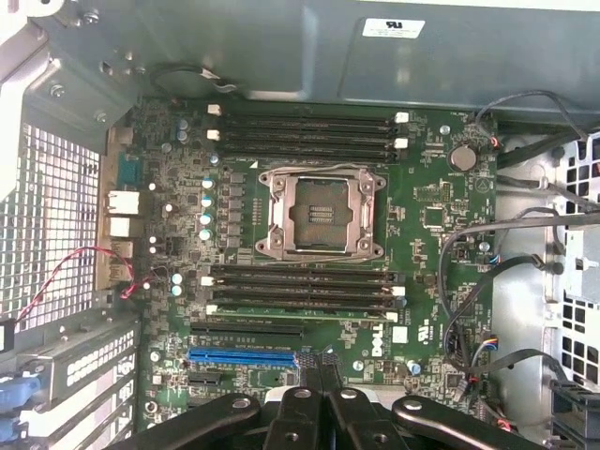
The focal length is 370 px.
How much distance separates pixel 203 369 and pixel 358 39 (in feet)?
0.878

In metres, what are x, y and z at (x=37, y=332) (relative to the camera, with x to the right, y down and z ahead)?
(-0.151, 0.059, 0.210)

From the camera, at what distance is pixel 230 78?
0.276 meters

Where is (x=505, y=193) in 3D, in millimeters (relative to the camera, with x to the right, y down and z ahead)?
(182, -32, 323)

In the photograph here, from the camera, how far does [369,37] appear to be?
0.685 ft

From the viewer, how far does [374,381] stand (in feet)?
0.991

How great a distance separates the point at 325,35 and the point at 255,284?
0.188 meters

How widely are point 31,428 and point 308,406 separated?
0.609 ft

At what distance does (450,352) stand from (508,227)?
0.371 ft

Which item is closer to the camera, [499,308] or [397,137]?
[397,137]

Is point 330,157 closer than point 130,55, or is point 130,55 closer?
point 130,55

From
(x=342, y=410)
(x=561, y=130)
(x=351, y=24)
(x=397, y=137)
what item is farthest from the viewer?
(x=561, y=130)

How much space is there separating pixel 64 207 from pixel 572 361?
1.295ft

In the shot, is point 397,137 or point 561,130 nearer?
point 397,137

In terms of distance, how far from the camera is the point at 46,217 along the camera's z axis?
214mm

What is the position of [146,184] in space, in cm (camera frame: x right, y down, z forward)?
(-12.7, -3.8, 30.6)

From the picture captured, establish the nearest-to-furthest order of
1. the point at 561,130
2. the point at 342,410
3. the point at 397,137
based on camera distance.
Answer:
the point at 342,410
the point at 397,137
the point at 561,130

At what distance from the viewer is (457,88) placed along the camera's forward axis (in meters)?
0.271

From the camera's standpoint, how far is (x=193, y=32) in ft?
0.698

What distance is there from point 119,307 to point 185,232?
8.0cm

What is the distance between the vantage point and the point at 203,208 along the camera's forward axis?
306mm

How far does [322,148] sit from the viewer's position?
0.305 m

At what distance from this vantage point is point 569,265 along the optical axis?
9.08 inches
